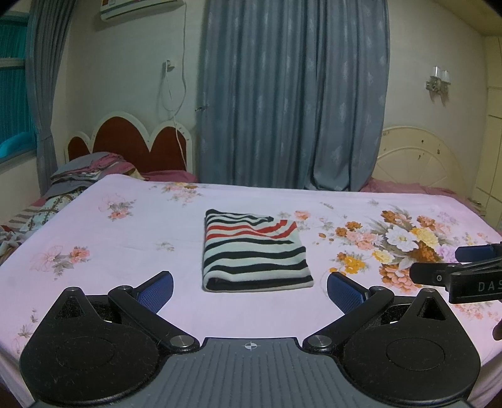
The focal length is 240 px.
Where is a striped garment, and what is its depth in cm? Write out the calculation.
Pixel: (256, 251)
Endpoints: (202, 250), (306, 250)
Apparent size = 306 - 202 = 104 px
Physical size ≈ 21.9 cm
Distance from the camera = focal length · physical size / apparent size = 240 · 21.9 / 104 = 50.5 cm
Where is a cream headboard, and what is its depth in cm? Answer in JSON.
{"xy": [417, 157], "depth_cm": 184.1}
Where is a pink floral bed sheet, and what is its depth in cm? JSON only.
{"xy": [125, 238], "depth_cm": 54.9}
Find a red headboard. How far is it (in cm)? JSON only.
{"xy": [131, 138], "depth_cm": 178.7}
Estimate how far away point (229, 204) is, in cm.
77.7
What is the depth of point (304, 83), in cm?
159.7
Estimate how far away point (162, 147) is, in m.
1.830
